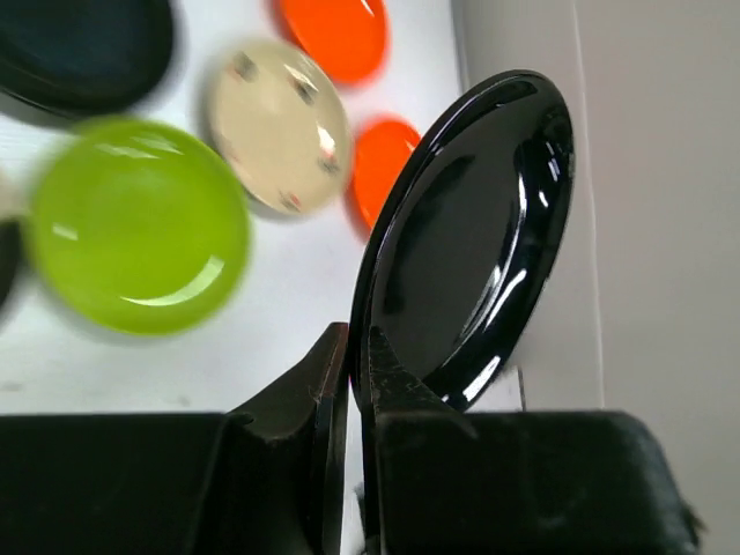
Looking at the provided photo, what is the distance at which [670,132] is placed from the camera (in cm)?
55.6

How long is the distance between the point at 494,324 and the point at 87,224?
0.261m

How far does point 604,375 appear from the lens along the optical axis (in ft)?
2.189

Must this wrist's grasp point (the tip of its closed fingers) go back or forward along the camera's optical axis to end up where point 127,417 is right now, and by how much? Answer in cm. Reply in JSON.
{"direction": "back", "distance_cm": 11.6}

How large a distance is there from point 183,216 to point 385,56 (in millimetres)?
306

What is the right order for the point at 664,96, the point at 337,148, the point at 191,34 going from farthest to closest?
1. the point at 664,96
2. the point at 337,148
3. the point at 191,34

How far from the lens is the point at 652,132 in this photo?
0.568 meters

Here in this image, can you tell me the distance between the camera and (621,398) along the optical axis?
65.7cm

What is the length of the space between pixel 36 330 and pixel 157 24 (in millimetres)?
226

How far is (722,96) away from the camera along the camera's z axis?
0.518 meters

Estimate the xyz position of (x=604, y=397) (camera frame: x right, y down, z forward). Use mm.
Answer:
(346, 170, 674)

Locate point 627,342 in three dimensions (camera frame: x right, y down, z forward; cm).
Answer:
(36.0, 8.3, 63.6)

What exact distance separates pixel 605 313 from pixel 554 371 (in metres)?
0.126

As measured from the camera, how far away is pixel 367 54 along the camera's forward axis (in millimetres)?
490

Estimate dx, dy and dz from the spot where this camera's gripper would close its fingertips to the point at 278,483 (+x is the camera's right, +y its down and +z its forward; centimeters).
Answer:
(-0.5, 0.6, -9.8)

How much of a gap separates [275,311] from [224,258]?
0.071 metres

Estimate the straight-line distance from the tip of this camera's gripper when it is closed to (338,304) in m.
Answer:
0.318

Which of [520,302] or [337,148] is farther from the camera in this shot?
[337,148]

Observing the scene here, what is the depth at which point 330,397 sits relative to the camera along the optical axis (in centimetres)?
8.7

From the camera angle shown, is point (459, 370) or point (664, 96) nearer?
point (459, 370)

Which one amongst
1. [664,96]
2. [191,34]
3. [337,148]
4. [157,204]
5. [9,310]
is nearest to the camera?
[9,310]

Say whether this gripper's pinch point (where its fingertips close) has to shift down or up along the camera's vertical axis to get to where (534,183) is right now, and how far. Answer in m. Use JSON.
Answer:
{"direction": "up", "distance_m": 0.060}

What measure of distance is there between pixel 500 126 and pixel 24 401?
307mm

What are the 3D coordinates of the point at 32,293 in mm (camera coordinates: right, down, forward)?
(-209, 6, 275)

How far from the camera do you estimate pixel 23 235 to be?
0.868ft

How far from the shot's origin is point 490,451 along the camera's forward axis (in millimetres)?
32
